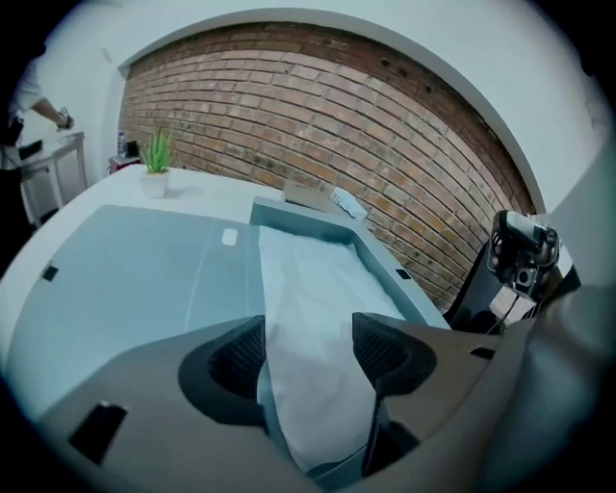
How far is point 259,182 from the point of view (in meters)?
0.613

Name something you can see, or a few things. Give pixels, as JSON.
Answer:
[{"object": "paper", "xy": [311, 295]}]

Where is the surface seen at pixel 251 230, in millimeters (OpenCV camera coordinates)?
(-95, -24, 232)

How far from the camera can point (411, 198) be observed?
0.513 metres

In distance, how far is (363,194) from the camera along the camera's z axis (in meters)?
0.554

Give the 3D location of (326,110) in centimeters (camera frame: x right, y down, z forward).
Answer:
(6.7, -50.3, 42.5)

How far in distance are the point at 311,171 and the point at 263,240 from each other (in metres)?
0.445

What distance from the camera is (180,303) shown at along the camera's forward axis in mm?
103

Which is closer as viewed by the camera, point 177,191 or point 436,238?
point 177,191

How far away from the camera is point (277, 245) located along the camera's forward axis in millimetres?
225

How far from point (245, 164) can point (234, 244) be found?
0.564 meters

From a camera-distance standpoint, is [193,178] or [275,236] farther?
[193,178]

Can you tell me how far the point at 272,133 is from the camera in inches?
19.69

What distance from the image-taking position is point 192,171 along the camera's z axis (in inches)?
13.01

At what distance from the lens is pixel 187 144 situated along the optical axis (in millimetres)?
565

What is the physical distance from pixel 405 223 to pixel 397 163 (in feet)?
0.847

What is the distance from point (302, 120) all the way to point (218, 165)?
45.9 centimetres

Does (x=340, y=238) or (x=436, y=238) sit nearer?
(x=340, y=238)
